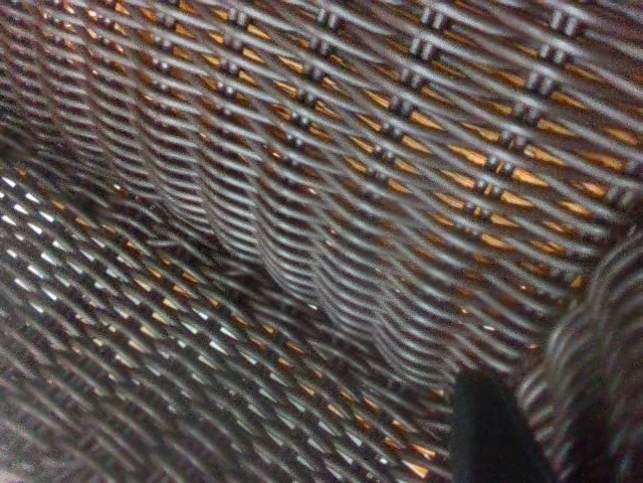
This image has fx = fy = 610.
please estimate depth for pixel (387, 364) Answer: It's about 217 millimeters away.
